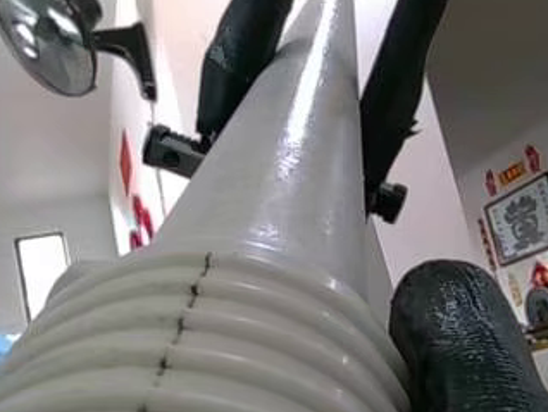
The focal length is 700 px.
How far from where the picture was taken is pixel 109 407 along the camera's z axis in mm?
68

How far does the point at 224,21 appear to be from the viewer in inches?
7.63

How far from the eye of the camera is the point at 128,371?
0.231 feet

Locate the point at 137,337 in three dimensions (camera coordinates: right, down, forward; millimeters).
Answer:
(-14, 13, 71)

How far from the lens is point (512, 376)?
67 millimetres

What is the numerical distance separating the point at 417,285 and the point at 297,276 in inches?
0.98

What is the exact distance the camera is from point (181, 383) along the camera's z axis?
2.68 inches

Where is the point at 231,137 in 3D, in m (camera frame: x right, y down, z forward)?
(-0.007, -0.011, 0.117)

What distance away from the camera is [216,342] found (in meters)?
0.069

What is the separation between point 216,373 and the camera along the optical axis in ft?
0.224

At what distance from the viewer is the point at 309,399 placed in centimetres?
6.6

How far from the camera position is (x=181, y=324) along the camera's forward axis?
0.228ft

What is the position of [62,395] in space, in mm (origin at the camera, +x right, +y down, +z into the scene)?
(-21, 19, 70)

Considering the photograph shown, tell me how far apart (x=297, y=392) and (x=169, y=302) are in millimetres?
15

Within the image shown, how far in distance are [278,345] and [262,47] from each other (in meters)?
0.134
